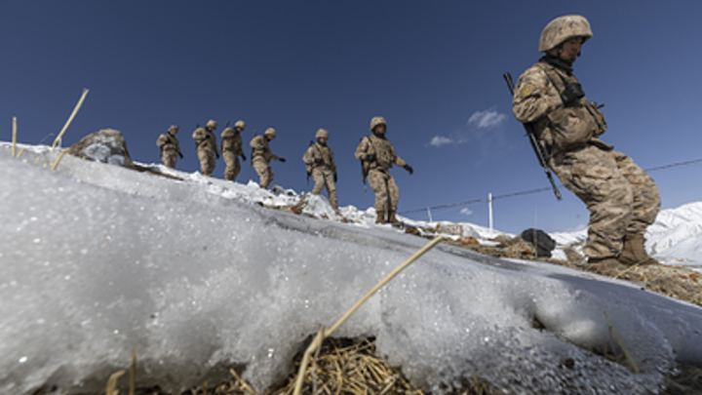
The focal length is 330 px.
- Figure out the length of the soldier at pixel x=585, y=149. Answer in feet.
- Approx. 4.9ft
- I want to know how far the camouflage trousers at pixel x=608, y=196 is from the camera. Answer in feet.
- Approx. 6.2ft
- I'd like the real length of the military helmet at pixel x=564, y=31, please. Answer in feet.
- Approx. 1.1ft
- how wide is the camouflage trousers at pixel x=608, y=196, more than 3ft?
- No
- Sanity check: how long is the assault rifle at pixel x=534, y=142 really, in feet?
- Approx. 3.3ft
